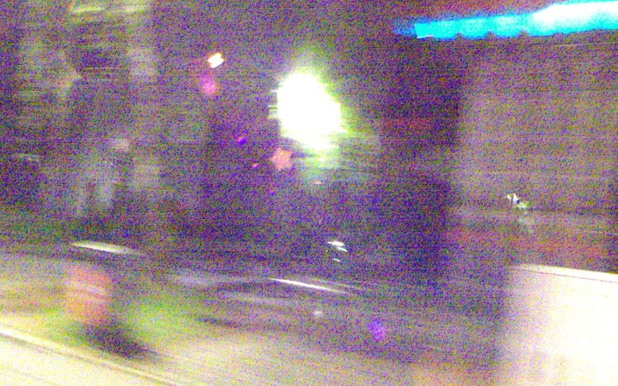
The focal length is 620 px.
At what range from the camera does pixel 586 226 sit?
60.7ft

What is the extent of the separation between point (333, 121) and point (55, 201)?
20077 millimetres

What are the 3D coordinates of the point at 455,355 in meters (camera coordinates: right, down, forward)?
(2.06, 2.20, 8.58)

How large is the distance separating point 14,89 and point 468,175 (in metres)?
24.2

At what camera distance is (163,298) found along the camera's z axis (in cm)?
996

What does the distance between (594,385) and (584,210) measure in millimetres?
16750

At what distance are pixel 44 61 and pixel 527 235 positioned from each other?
9.56 meters

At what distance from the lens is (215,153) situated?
6294 cm

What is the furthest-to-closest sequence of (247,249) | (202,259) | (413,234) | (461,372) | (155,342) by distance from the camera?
(247,249) → (202,259) → (413,234) → (461,372) → (155,342)

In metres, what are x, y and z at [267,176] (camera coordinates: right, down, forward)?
(-5.15, -1.92, 77.44)

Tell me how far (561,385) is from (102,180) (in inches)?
1243

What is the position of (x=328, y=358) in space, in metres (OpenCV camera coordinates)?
(0.23, 1.89, 7.23)

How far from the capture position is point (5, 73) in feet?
96.4

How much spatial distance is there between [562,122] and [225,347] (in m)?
5.41

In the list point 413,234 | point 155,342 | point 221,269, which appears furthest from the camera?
point 221,269

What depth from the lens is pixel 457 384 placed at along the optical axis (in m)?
6.65

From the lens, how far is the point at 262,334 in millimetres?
8386

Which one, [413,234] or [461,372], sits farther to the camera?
[413,234]

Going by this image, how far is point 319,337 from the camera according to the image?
8.65 metres

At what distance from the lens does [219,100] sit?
39.3 ft

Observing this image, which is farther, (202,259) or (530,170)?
(202,259)

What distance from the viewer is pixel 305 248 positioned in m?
34.5

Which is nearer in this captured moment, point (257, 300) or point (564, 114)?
point (564, 114)
